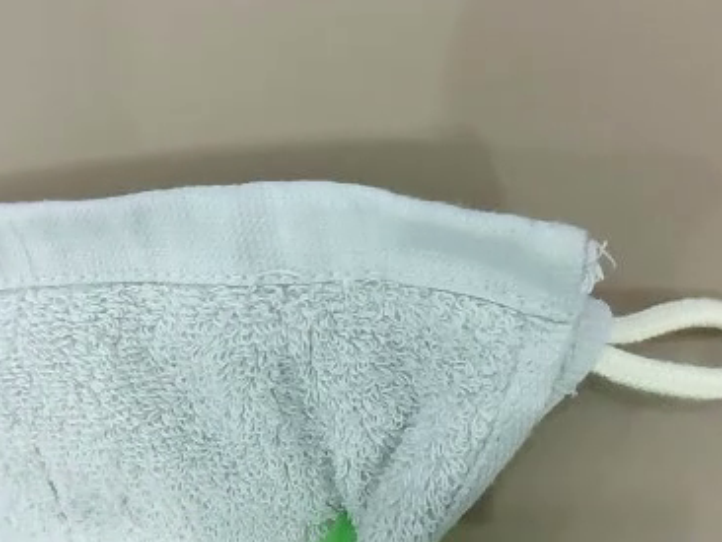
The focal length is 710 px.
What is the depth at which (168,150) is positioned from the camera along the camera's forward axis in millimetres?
131

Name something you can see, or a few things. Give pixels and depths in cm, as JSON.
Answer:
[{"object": "white towel", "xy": [58, 432], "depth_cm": 13.5}]

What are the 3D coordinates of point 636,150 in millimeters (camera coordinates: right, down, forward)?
(50, -23, 124)

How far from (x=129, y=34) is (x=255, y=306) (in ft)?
0.186

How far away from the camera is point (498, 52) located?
0.398 feet

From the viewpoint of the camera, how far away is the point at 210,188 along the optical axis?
0.416ft

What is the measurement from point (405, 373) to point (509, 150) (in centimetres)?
4.4

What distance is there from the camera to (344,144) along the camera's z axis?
12.7 centimetres

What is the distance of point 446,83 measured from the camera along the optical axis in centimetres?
12.4

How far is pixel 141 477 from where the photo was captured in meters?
0.135

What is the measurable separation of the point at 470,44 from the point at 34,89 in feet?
0.276

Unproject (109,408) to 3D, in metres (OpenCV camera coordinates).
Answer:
(-0.049, 0.026, 0.132)

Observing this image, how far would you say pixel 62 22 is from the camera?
12.5 cm

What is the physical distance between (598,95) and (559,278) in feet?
0.114

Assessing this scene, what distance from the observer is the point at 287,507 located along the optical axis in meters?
0.133
